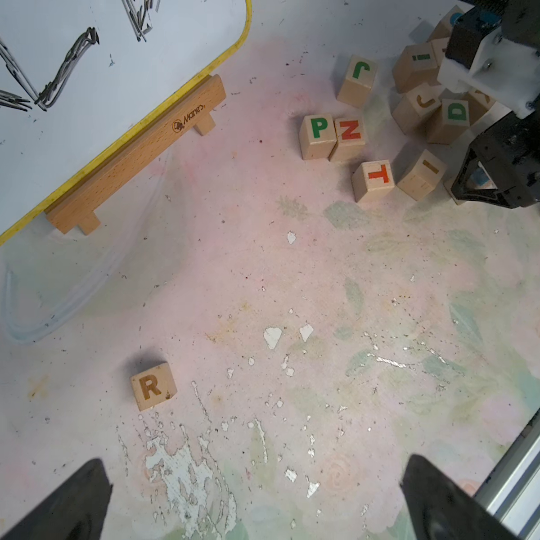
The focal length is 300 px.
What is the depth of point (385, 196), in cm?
33.2
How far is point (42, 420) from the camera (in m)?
0.285
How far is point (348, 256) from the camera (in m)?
0.321
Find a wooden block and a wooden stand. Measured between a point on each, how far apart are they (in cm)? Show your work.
Wooden block: pixel (155, 389), depth: about 26.7 cm
Wooden stand: pixel (71, 210), depth: about 25.3 cm
Gap across the image: about 15.8 cm
Depth gap = 26.7 - 25.3 = 1.4 cm
Total distance = sqrt(gap across the image^2 + depth gap^2) = sqrt(15.8^2 + 1.4^2) = 15.9 cm
